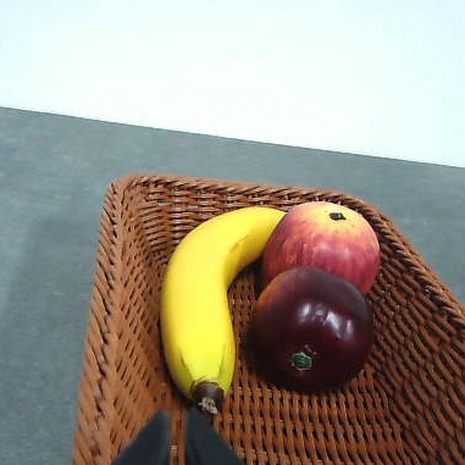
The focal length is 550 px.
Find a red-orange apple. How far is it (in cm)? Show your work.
Location: (325, 241)
Edge pixels: (269, 240), (380, 250)
Size in pixels = √((380 − 269)² + (250 − 240)²) = 111 px
Physical size ≈ 6.6 cm
Distance from the camera = focal length × physical size ÷ size in pixels = 550 × 6.6 ÷ 111 = 32.7 cm
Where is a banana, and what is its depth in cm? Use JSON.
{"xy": [206, 299], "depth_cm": 29.1}
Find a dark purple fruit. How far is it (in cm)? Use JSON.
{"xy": [313, 326], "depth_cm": 27.3}
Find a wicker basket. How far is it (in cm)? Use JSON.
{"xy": [461, 403], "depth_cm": 26.3}
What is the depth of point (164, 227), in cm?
39.0
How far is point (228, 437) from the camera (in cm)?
26.5
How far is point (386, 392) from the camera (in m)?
0.31
